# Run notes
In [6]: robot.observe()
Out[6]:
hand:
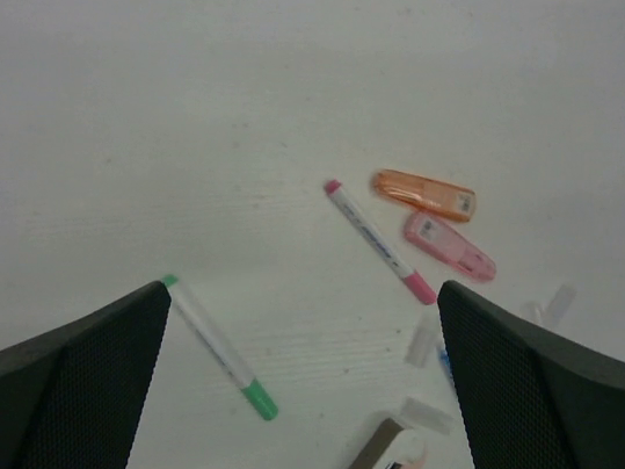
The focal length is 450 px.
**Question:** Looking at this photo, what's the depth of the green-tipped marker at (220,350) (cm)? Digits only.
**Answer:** 30.5

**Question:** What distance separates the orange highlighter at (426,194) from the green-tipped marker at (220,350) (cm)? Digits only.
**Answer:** 18.8

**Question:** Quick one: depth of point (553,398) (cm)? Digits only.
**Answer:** 7.7

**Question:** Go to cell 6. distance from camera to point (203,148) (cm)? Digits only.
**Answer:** 31.6

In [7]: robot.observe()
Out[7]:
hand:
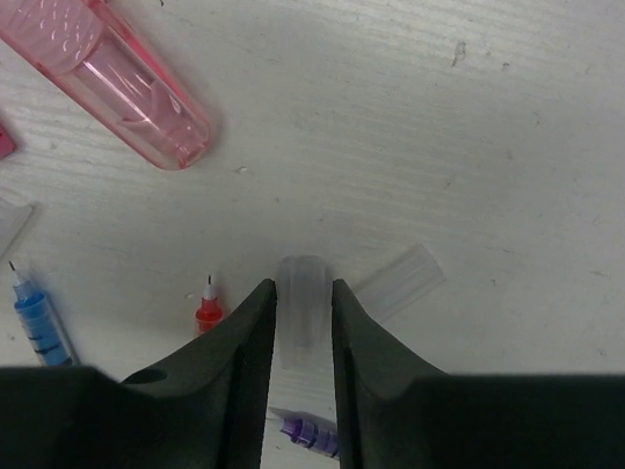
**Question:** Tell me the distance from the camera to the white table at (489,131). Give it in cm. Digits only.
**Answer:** 13.7

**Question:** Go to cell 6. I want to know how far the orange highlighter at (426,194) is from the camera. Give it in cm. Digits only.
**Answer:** 34.4

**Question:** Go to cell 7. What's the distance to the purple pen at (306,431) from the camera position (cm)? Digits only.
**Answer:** 17.4

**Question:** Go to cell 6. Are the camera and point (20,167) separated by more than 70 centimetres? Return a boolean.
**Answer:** false

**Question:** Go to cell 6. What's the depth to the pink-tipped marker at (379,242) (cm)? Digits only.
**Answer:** 33.9

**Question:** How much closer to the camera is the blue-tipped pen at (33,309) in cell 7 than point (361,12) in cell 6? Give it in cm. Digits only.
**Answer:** 20.6

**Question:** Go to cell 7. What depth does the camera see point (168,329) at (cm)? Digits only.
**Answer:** 15.8

